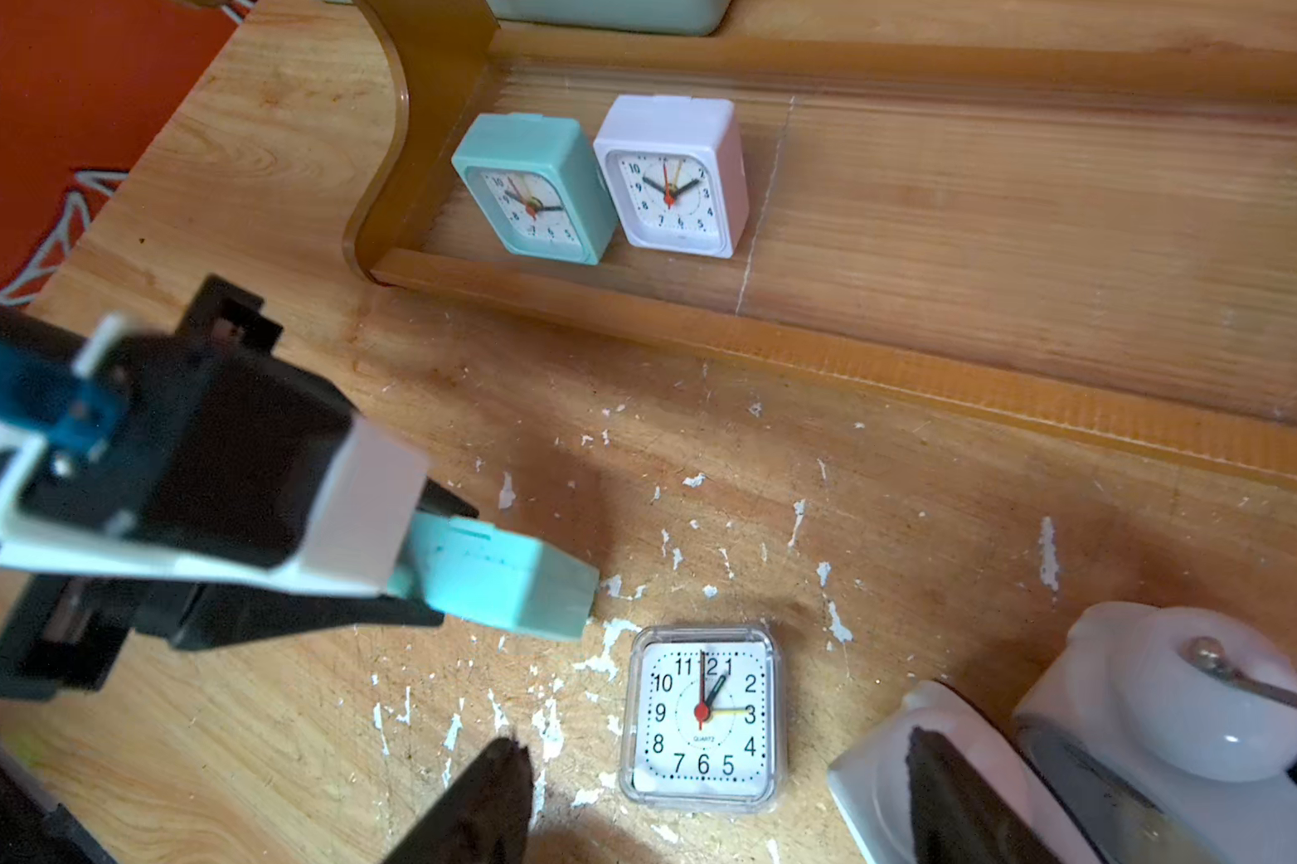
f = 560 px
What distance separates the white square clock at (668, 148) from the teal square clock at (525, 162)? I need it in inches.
3in
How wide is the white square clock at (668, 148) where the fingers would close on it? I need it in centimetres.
7cm
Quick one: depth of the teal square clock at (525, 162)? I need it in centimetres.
26cm
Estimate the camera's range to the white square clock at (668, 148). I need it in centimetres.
24cm
